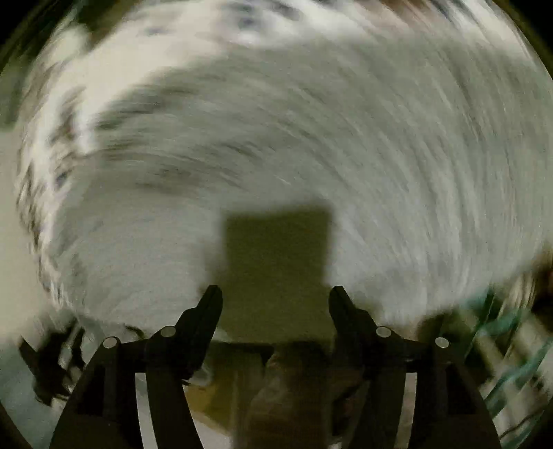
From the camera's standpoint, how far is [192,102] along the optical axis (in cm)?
8.1

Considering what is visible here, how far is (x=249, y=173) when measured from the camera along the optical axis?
0.305 ft

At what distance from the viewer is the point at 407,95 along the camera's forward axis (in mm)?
69

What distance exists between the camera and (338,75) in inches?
2.79

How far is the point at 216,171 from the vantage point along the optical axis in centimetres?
9.4

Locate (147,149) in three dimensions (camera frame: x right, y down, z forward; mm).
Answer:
(-67, -45, 90)

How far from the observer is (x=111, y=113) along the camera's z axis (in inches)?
3.22

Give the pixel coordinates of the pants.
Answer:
(311, 138)

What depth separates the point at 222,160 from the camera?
92mm

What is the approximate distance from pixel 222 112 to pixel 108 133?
7.7 cm

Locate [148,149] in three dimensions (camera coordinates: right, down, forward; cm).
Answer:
(-6.6, -4.5, 9.0)

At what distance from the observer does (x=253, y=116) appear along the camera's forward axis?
0.082 metres

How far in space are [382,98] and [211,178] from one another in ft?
0.288
